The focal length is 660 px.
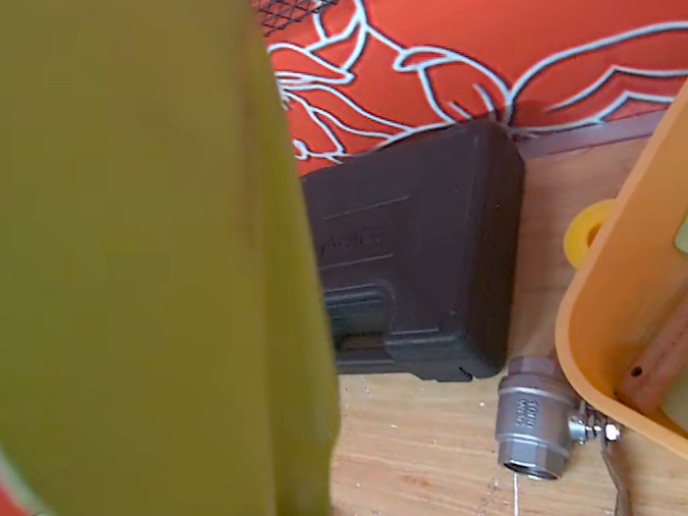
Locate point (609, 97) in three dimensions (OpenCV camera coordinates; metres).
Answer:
(0.207, -0.120, 0.545)

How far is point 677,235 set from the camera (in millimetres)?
443

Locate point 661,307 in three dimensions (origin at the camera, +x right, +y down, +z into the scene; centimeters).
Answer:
(19.4, 2.7, 43.6)

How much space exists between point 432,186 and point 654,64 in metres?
0.178

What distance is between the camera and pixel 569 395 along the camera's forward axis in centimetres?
42.2

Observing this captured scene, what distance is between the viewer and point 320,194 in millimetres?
620

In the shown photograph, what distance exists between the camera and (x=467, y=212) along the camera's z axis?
497mm

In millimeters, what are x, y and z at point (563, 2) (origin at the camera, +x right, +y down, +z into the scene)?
(154, -171, 485)

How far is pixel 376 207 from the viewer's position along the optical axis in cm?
56.2

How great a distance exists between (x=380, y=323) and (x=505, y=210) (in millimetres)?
126

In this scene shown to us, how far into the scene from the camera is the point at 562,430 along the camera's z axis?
0.415 metres

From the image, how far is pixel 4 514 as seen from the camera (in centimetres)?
74.8

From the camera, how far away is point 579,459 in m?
0.430

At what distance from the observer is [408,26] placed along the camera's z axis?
1.776 ft

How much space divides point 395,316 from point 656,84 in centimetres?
25.7
